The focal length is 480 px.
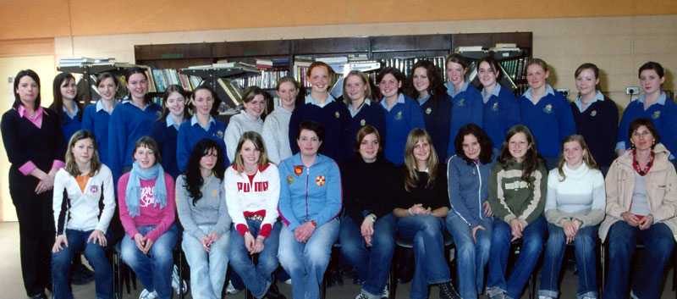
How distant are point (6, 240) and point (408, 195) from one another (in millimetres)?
4463

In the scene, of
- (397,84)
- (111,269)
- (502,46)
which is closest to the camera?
(111,269)

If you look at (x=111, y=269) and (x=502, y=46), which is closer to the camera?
(x=111, y=269)

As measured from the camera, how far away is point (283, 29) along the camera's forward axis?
19.8ft

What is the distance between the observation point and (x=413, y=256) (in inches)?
132

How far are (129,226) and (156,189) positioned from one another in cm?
27

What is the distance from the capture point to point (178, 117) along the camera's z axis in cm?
352

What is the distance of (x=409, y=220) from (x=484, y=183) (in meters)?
0.54

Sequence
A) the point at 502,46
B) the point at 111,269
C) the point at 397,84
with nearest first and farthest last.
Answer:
the point at 111,269 < the point at 397,84 < the point at 502,46

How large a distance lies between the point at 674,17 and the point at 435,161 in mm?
4496

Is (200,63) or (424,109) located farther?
(200,63)

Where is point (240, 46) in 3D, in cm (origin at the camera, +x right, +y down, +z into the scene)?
(-120, -127, 595)

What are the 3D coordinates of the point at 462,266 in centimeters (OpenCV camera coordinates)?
(71, 67, 278)

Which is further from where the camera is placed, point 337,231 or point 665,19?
point 665,19

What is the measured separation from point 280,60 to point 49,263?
3.35 m

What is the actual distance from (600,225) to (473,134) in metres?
0.94

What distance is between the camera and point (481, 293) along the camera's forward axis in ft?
9.59

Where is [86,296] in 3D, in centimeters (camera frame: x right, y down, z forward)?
(-171, 99, 327)

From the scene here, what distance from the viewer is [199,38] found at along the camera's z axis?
6.15 m

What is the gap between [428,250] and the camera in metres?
2.83

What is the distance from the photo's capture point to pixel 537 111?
11.1ft

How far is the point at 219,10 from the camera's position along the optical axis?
6.13 meters

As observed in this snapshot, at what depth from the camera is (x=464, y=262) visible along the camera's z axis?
277 centimetres
